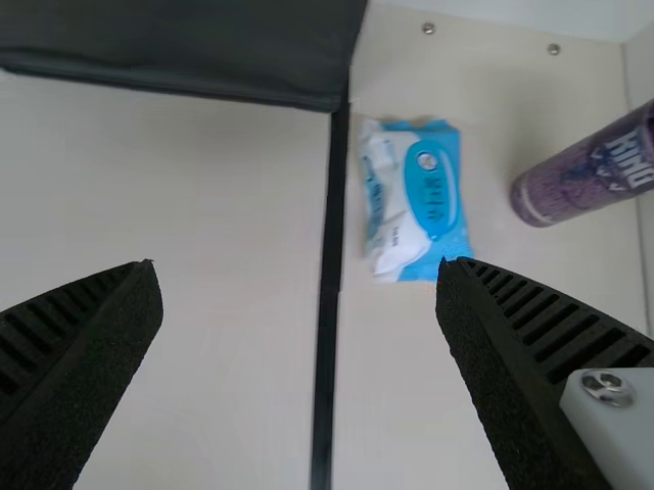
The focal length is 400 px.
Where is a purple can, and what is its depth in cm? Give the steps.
Position in the image: (582, 169)
Opposite edges: (576, 143), (612, 204)
Span in the image = sqrt((612 - 576)**2 + (204 - 143)**2) = 71 px
True span ~ 5.2 cm
Depth = focal length * true span / span in the image = 400 * 5.2 / 71 = 29.3 cm
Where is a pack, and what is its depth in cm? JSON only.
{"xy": [413, 199], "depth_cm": 31.0}
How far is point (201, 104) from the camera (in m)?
0.360
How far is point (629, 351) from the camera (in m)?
0.072
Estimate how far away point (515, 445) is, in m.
0.069
